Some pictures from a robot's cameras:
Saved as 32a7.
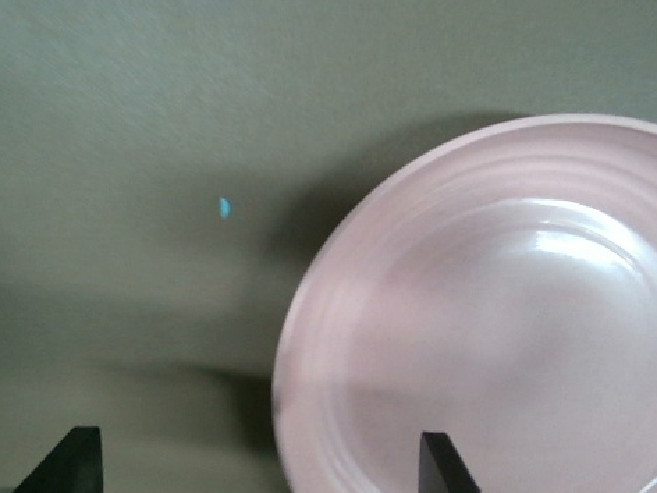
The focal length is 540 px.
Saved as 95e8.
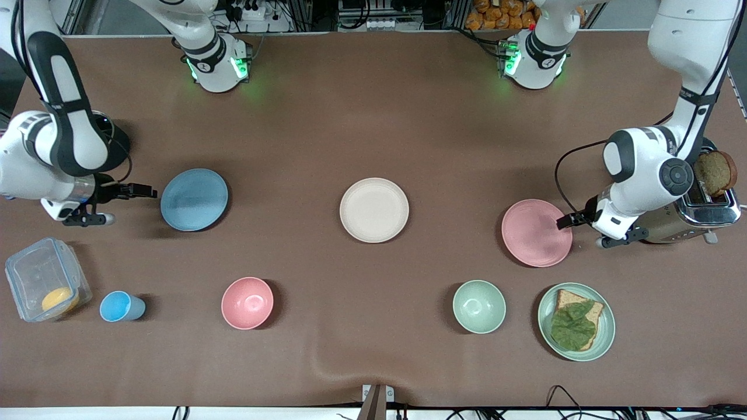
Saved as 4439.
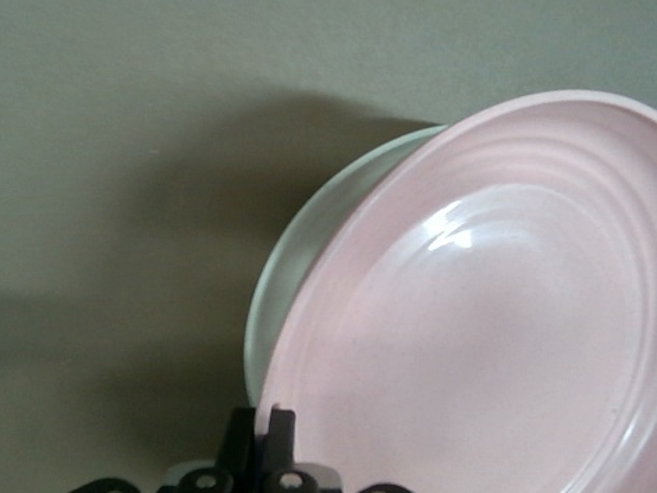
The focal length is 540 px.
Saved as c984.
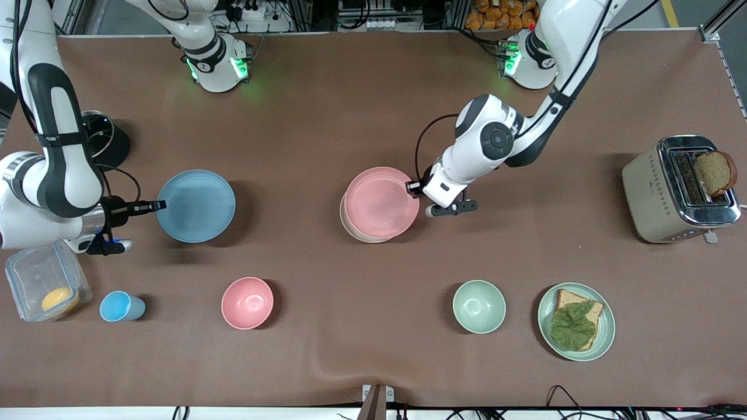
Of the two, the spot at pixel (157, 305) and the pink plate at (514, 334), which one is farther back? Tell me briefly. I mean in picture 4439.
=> The farther one is the spot at pixel (157, 305).
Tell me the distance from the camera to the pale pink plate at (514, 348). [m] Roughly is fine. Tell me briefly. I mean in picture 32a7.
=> 0.22m, roughly.
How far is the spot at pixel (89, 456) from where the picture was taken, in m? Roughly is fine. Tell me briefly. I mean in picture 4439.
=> Estimated at 0.24m.
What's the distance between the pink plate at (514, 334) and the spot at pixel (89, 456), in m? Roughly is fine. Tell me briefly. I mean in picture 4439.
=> Just about 0.19m.
